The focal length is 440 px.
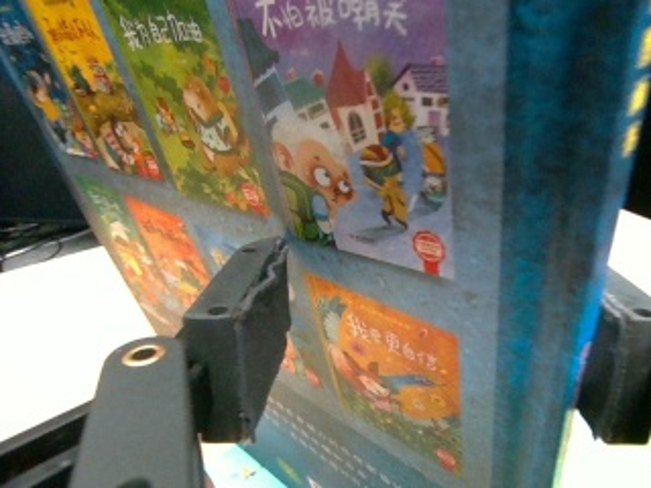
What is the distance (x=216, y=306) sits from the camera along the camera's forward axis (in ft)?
0.249

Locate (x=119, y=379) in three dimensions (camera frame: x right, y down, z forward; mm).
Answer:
(-29, 19, 64)

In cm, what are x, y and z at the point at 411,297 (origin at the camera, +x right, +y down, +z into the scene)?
(1.6, 1.0, 7.9)

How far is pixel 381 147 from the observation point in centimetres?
6.6

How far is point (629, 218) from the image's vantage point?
0.538m

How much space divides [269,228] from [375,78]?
0.051 metres

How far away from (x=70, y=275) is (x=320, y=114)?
501mm

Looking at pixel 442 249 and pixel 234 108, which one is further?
pixel 234 108

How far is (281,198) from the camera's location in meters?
0.093

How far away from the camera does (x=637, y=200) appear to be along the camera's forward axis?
48.73 inches

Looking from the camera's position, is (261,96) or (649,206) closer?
(261,96)

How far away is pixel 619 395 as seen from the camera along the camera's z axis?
66 mm

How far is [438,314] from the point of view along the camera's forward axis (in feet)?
0.250

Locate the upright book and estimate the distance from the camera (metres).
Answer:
[361,153], 0.070 metres

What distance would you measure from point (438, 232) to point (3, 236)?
2.221 m

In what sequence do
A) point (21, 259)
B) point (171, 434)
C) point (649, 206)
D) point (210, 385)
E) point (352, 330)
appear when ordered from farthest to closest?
point (21, 259) > point (649, 206) > point (352, 330) > point (210, 385) > point (171, 434)

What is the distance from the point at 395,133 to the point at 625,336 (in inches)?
1.83

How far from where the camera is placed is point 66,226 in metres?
1.955
